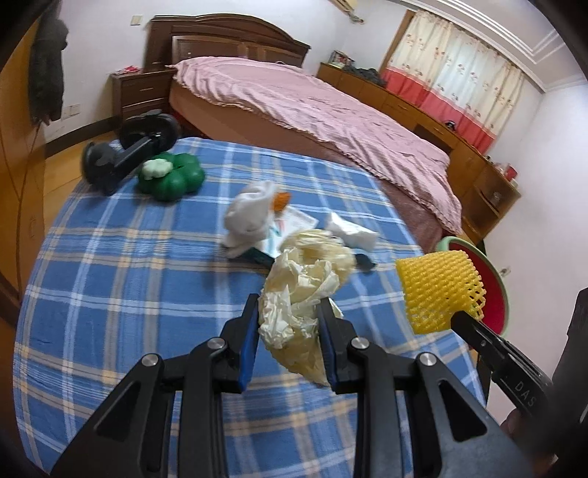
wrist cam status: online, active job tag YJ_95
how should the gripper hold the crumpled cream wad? gently, with a light squeeze
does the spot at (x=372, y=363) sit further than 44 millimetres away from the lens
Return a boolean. true
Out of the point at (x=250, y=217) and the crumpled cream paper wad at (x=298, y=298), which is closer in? the crumpled cream paper wad
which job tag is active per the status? The active job tag is YJ_95.
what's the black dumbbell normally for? It's used for strength training.
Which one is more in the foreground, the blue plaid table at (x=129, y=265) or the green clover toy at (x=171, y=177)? the blue plaid table
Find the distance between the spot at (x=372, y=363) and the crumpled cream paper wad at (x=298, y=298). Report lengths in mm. 45 millimetres
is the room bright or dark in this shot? bright, daylight look
